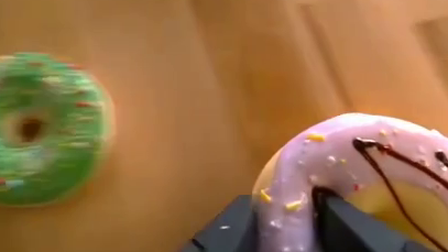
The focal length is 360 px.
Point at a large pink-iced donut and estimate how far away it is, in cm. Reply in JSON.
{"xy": [390, 164], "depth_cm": 10.3}
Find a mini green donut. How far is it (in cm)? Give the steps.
Location: (23, 128)
Edge pixels: (2, 204), (42, 54)
Size in the image = √((42 − 2)² + (204 − 54)²) = 155 px
Physical size ≈ 4.8 cm
Distance from the camera = focal length × physical size / size in the image = 360 × 4.8 / 155 = 11.1 cm
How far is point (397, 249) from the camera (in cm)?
7.0
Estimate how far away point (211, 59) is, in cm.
14.2
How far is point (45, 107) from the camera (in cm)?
11.2
